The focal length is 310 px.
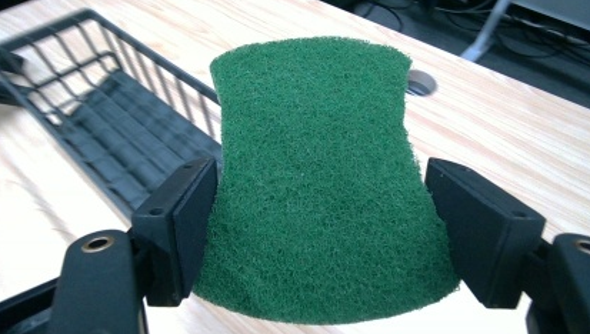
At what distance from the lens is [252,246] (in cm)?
8.3

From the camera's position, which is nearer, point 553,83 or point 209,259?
point 209,259

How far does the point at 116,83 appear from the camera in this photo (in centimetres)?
30.6

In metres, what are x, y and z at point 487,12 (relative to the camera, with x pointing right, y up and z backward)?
(1.024, 0.824, -1.634)

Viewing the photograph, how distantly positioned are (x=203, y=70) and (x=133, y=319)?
37.5cm

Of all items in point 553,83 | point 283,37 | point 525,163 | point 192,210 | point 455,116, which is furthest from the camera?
point 553,83

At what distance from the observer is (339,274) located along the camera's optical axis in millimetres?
80

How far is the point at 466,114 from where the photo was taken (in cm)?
34.6

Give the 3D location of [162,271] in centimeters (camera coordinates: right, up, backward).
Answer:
(-2.9, -2.3, -6.8)

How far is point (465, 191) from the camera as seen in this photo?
7.8 cm

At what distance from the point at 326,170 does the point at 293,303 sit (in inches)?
1.42

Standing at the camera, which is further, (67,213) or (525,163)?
(525,163)

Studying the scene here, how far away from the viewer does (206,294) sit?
8.3 cm

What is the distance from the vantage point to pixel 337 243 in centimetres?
8.2

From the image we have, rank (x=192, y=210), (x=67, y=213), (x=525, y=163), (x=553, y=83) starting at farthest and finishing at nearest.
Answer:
(x=553, y=83) > (x=525, y=163) > (x=67, y=213) > (x=192, y=210)

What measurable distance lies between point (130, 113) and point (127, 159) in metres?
0.052

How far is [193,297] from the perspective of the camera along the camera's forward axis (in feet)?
0.751

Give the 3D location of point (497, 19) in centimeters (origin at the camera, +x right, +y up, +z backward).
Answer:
(86.7, 63.3, -131.6)

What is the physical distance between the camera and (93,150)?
0.865ft

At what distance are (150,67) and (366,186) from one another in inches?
14.81

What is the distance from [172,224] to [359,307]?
0.050 m

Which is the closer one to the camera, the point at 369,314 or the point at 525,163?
the point at 369,314

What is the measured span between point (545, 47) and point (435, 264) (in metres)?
2.059
